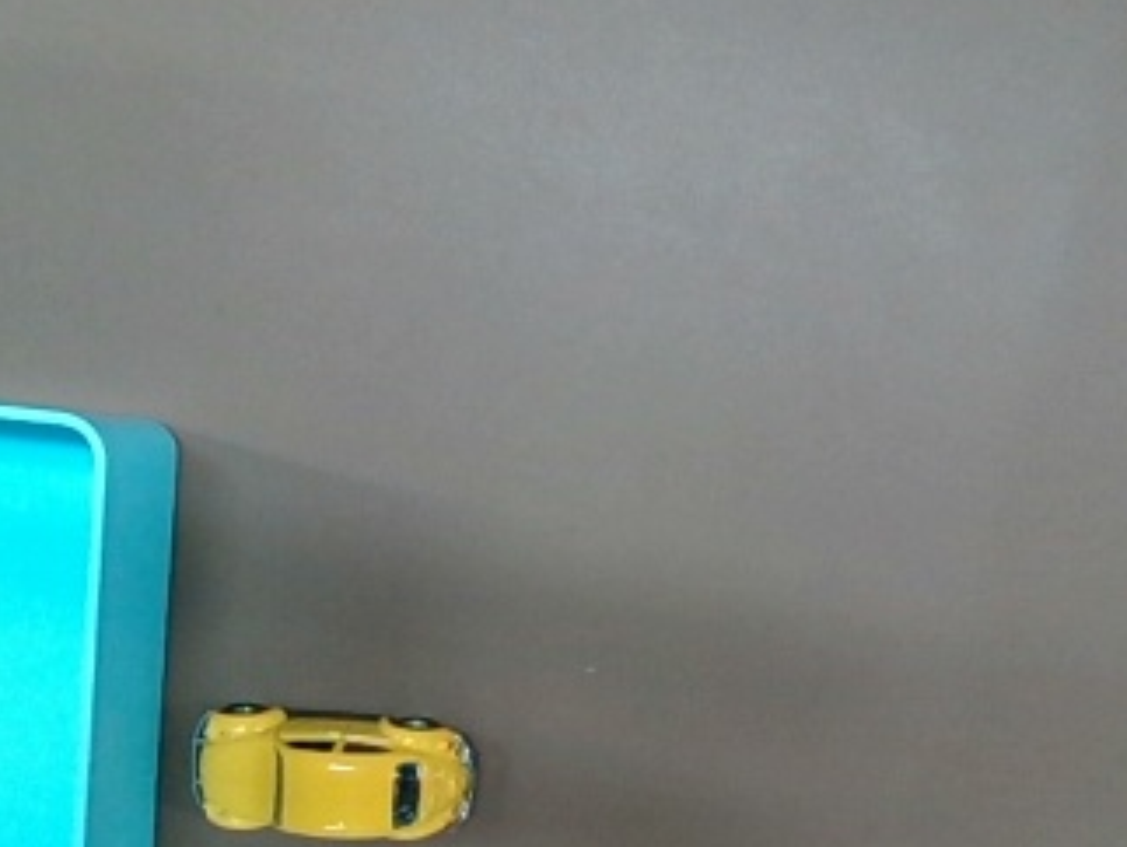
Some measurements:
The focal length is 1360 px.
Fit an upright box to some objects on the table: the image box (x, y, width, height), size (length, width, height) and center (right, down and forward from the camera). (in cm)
1. yellow toy car: [192, 704, 288, 136], [10.7, 4.7, 3.6], [-8.9, 13.6, 53.6] cm

